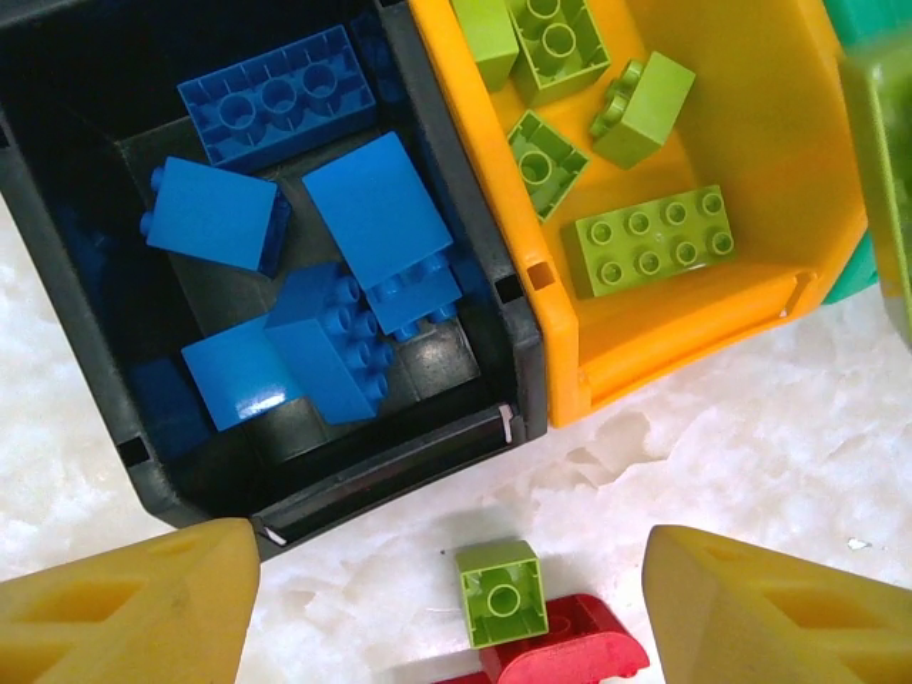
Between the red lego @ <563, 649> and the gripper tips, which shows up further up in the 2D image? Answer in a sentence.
The gripper tips are further up in the 2D image.
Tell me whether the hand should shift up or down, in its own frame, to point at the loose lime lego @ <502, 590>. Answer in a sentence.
For pointing at the loose lime lego @ <502, 590>, the required vertical shift in the gripper frame is down.
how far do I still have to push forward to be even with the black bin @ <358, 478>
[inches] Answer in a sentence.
The approach-axis offset between the TCP and the black bin @ <358, 478> is 3.2 in.
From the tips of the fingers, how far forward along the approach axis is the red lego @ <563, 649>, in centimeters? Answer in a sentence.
Along the tool axis, the red lego @ <563, 649> sits beyond the tool tip by 7.2 cm.
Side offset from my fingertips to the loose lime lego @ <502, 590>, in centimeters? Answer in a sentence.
The sideways correction needed to align the end effector with the loose lime lego @ <502, 590> is 2.1 cm right.
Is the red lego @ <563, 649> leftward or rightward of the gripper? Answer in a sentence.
Relative to the end effector, the red lego @ <563, 649> falls on the right.
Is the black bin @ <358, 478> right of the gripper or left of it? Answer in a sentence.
To reach the black bin @ <358, 478>, the hand has to go left.
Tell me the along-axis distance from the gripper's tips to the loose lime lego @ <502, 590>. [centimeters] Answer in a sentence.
The approach-axis offset between the TCP and the loose lime lego @ <502, 590> is 9.1 cm.
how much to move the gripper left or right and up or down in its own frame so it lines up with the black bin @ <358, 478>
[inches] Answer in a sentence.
The alignment correction needed for the black bin @ <358, 478> in the gripper's own frame is 1.2 in left and 2.0 in down.
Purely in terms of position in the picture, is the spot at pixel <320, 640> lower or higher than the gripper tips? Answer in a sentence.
In the picture, the spot at pixel <320, 640> appears lower than the gripper tips.
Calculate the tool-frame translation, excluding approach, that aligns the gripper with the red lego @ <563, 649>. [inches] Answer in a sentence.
In gripper coordinates, pointing the fingers straight at the red lego @ <563, 649> calls for a shift of 1.7 in right and 5.0 in down.
